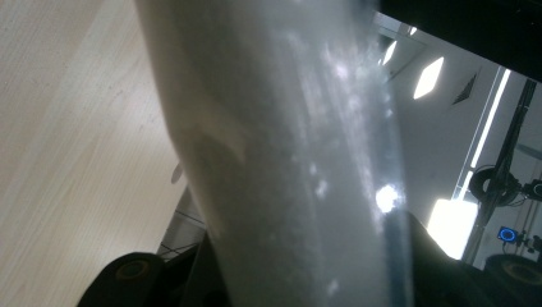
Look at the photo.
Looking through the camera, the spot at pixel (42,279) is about 28.6 cm away.
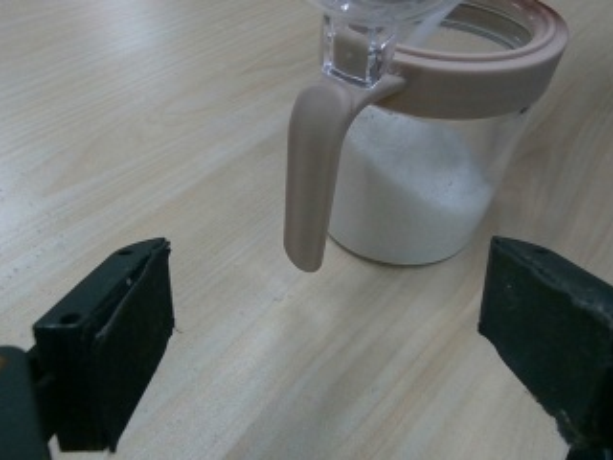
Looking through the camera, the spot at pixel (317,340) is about 16.4 cm away.
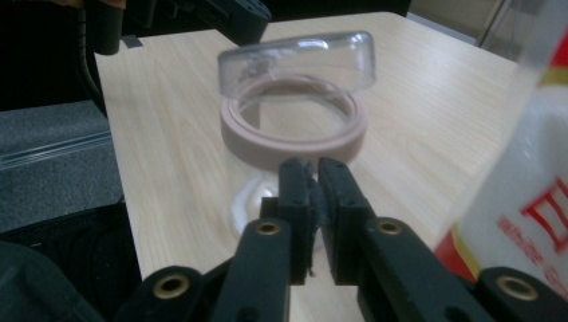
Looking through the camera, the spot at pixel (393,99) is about 36.3 cm away.
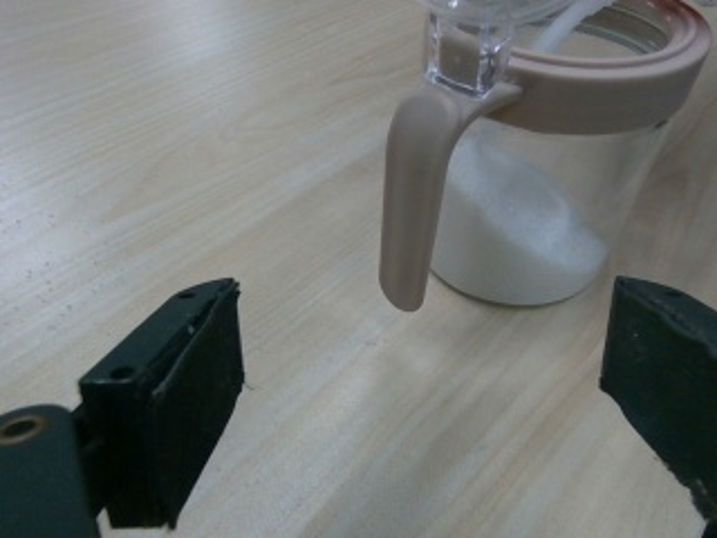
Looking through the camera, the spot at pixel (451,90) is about 11.5 cm away.
